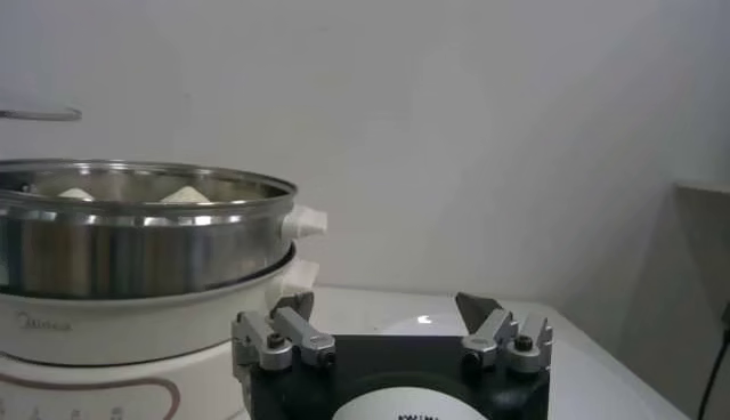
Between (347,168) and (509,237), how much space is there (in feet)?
1.142

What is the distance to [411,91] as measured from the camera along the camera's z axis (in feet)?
2.196

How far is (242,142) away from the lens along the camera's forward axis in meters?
0.666

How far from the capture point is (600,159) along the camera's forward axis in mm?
721

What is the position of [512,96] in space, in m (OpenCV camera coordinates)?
(0.264, -0.212, 0.685)

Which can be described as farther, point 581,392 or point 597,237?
point 597,237

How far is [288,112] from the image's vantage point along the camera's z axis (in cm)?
66.1

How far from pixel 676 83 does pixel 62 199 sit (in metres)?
0.945

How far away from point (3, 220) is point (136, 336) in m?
0.119

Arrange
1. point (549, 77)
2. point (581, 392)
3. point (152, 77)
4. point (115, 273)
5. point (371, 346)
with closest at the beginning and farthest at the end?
point (371, 346), point (115, 273), point (581, 392), point (152, 77), point (549, 77)

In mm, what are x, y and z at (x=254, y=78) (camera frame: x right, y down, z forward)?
(-198, -231, 644)

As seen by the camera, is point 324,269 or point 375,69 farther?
point 324,269

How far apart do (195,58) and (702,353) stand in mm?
1197

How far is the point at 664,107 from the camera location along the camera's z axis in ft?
2.335

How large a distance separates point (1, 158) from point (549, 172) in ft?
3.233

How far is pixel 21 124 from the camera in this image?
2.074 ft

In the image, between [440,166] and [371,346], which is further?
[440,166]

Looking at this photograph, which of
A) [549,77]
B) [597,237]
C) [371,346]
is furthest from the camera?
[597,237]

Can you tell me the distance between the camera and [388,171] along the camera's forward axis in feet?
2.286

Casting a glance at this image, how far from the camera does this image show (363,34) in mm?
644

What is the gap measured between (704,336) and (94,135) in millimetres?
1294

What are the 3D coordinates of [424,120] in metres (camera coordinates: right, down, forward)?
(0.101, -0.166, 0.682)

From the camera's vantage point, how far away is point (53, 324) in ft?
0.892
